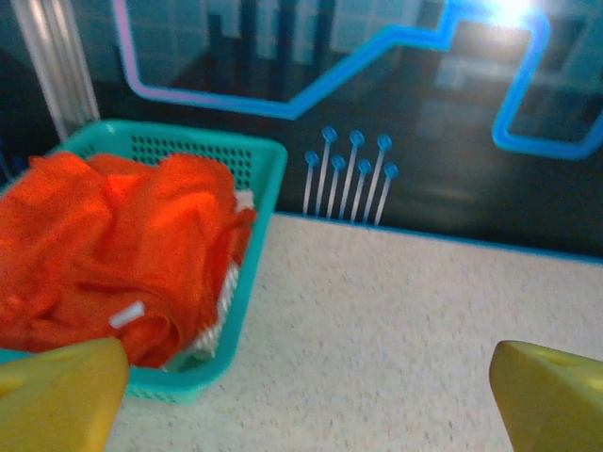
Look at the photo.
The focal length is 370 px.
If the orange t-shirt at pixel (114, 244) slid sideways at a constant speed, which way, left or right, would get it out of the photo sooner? left
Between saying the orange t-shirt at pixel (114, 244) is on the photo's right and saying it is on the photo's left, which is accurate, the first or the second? the second
